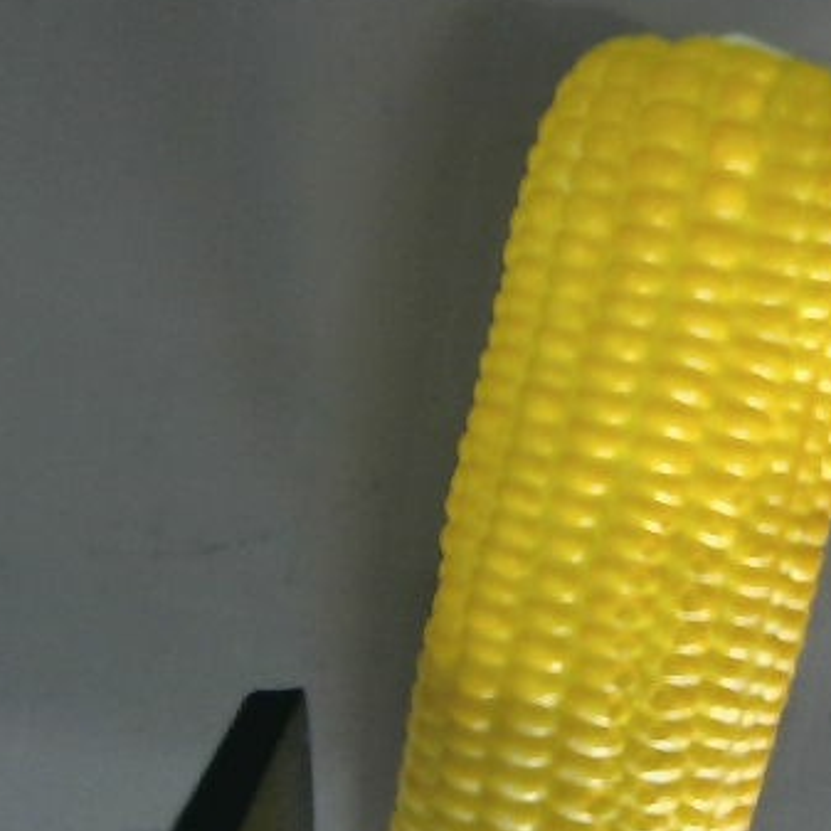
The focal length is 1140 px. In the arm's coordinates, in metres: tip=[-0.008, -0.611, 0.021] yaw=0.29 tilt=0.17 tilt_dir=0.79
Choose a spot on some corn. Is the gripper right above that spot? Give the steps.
Corn: at (691, 309)
Going straight down, the gripper lands at: (647, 711)
Offset right in the picture ~ 0.000 m
Offset up in the picture ~ 0.057 m
Picture right, in the arm's axes = (cos(yaw), sin(yaw)) = (cos(0.29), sin(0.29)) = (0.958, 0.286)
Picture up, in the arm's axes = (-sin(yaw), cos(yaw)) = (-0.286, 0.958)
Move = offset right * picture right + offset up * picture up = 0.000 * (0.958, 0.286) + 0.057 * (-0.286, 0.958) = (-0.016, 0.055) m
New position = tip + move = (-0.008, -0.611) + (-0.016, 0.055) = (-0.024, -0.556) m
Distance to move = sqrt((-0.016)**2 + 0.055**2) = 0.057 m
Lined up (within 0.02 m)? 0.057 >= 0.02, so no
